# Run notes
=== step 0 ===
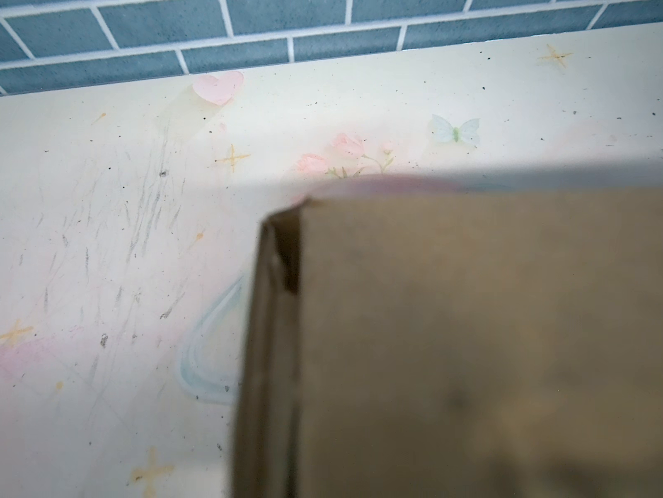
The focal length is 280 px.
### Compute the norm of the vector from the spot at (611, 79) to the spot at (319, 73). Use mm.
272

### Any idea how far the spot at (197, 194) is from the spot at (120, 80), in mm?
222

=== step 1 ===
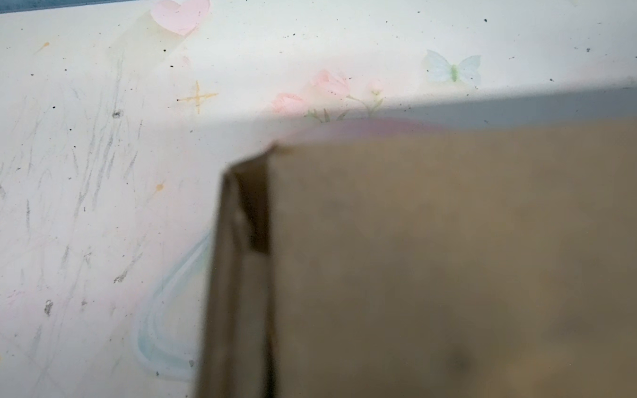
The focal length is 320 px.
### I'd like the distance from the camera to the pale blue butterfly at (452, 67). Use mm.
268

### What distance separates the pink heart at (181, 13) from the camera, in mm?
281

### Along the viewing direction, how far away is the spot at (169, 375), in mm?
152

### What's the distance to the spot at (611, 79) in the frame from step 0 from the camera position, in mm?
300

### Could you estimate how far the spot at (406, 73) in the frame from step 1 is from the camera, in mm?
263

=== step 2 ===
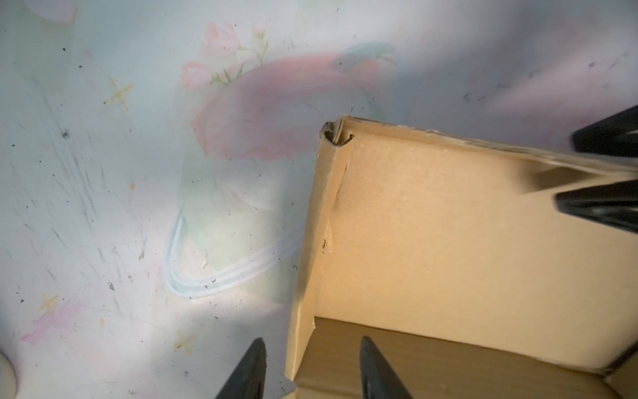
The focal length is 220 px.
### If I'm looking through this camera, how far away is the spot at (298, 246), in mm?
203

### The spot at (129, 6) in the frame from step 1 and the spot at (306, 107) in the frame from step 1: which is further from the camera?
spot at (129, 6) in the frame from step 1

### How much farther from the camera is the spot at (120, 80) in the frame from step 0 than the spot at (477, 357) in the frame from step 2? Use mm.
131

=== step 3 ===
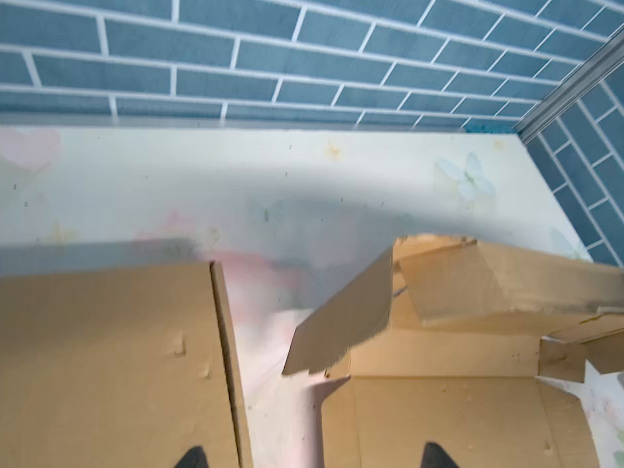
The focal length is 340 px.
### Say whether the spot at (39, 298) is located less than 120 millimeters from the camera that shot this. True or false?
False

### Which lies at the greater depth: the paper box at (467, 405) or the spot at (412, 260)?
paper box at (467, 405)

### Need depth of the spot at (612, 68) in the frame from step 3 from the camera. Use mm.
625

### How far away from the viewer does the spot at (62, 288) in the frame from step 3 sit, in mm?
233

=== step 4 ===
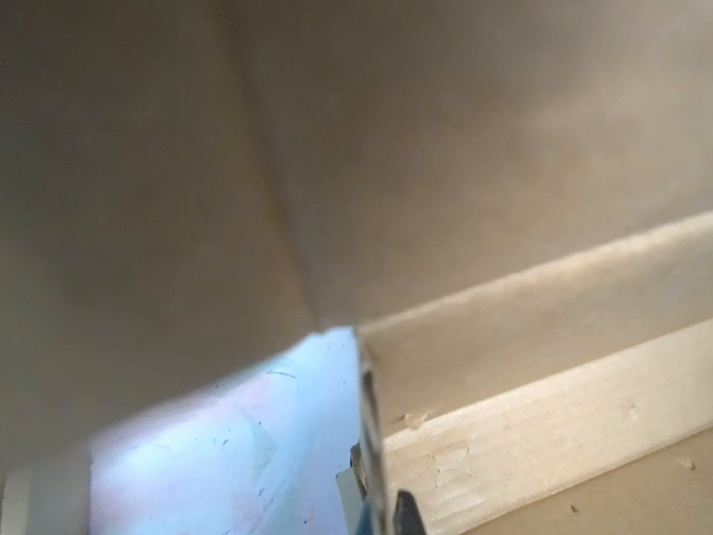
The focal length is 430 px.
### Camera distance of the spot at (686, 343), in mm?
206

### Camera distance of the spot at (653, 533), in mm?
176

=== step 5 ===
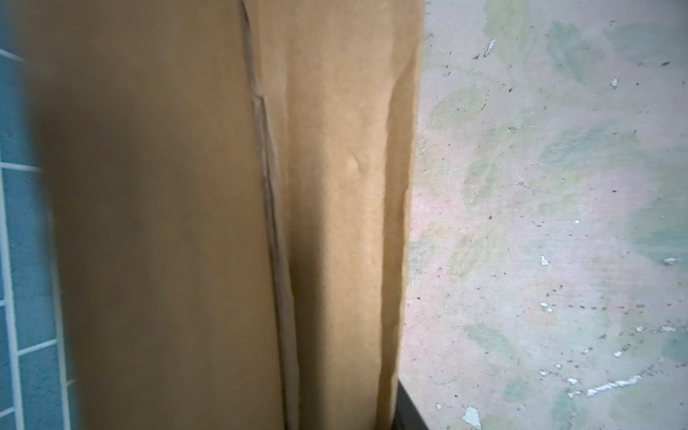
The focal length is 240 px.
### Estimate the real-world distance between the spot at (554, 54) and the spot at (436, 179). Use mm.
105

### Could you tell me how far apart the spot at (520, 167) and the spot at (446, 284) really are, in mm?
98

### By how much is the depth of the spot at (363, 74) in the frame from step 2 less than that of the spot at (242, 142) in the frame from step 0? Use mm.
64

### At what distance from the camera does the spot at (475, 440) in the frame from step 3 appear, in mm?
345

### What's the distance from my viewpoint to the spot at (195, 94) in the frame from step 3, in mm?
417

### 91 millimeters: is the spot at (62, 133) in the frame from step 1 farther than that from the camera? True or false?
True

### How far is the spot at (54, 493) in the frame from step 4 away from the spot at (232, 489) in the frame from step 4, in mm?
73

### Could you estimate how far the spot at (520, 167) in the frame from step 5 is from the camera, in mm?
176

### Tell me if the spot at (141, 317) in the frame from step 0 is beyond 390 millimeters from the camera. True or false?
False

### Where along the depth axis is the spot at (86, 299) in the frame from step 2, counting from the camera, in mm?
216

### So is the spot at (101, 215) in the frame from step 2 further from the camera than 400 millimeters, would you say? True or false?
False

